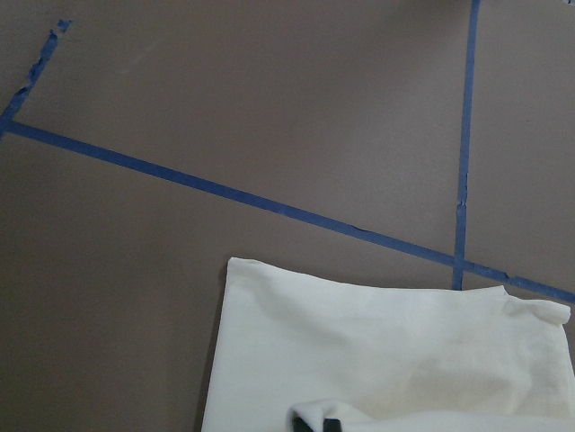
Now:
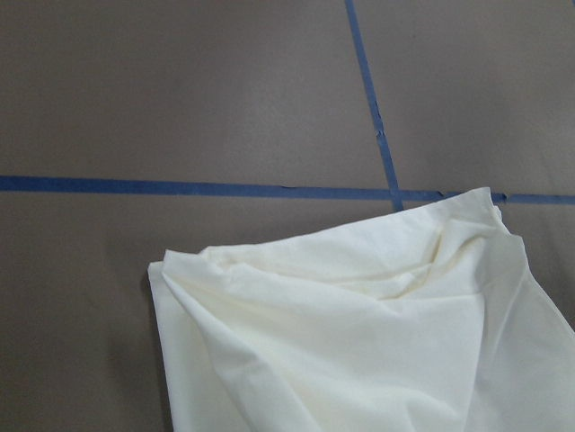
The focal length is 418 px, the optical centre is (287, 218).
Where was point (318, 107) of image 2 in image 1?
[409, 167]
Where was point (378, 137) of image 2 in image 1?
[459, 207]
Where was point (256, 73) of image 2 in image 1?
[363, 127]
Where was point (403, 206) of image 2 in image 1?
[463, 277]
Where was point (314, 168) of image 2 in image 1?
[388, 219]
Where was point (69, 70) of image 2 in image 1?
[219, 97]
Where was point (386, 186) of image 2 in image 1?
[452, 253]
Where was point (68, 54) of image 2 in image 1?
[222, 85]
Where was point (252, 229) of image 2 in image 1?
[318, 254]
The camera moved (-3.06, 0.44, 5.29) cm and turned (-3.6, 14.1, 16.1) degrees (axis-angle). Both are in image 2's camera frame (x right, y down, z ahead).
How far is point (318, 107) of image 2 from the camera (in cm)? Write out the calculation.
Same point in image 1: (409, 167)
Lens distortion: small
Corrected for the turn = (409, 167) rotated by (3.6, -14.1, -16.1) degrees = (283, 126)
Parallax in x = 283 - 318 = -35 px
Pixels from centre = 283 - 287 = -4 px
Depth = (focal length * move right - pixels from centre * move ahead) / parallax = (418 * (-3.06) - (-4) * 5.29) / (-35) = (-1279.08 - (-21.16)) / (-35) = -1257.92 / (-35) = 35.9 cm
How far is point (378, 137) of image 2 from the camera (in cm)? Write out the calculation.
Same point in image 1: (459, 207)
Lens distortion: small
Corrected for the turn = (459, 207) rotated by (3.6, -14.1, -16.1) degrees = (337, 152)
Parallax in x = 337 - 378 = -41 px
Pixels from centre = 337 - 287 = 50 px
Depth = (focal length * move right - pixels from centre * move ahead) / parallax = (418 * (-3.06) - 50 * 5.29) / (-41) = (-1279.08 - 264.5) / (-41) = -1543.58 / (-41) = 37.6 cm
